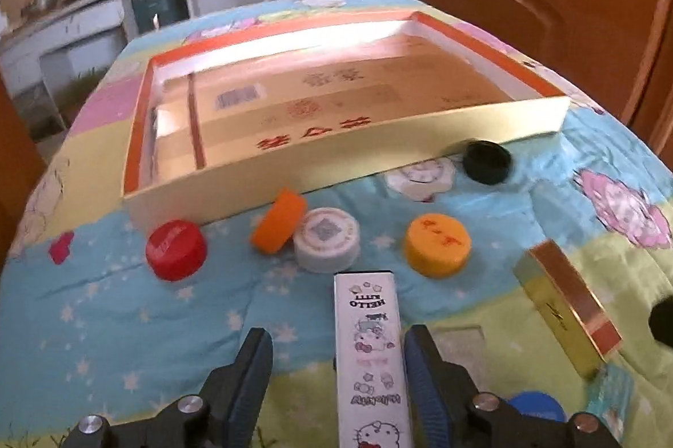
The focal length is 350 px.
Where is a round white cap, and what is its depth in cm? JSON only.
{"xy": [327, 239], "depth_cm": 15.1}
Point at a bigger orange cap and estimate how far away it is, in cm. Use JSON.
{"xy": [282, 218], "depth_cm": 14.6}
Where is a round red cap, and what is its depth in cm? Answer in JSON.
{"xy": [177, 249], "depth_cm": 14.7}
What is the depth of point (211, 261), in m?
0.157
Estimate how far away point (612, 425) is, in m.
0.091
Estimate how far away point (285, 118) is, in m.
0.224
